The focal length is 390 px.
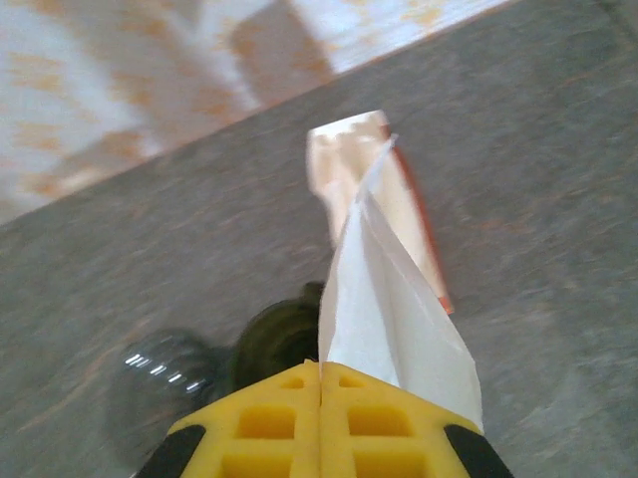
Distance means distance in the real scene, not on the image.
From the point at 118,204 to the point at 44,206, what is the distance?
15.0 centimetres

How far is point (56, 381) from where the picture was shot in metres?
0.438

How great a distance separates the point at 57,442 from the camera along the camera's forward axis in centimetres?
40.5

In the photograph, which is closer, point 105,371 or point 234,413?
point 234,413

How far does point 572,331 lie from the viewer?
11.81 inches

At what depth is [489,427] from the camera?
11.45 inches

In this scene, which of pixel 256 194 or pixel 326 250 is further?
pixel 256 194

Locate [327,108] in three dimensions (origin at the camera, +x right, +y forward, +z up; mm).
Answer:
(6, 483, 158)

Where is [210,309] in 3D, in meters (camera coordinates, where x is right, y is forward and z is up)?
(-0.119, 0.413, -0.078)

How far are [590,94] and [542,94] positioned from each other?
0.042 metres

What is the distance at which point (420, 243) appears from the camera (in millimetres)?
285

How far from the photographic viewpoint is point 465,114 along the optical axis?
41.5 cm

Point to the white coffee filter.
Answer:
(389,319)

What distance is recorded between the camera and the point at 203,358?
1.057 ft

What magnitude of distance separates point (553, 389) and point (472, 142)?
9.37 inches

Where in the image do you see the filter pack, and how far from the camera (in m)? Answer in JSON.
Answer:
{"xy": [344, 164], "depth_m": 0.284}

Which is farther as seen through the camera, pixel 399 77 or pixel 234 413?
pixel 399 77

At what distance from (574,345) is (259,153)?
14.99 inches

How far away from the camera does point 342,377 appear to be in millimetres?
82
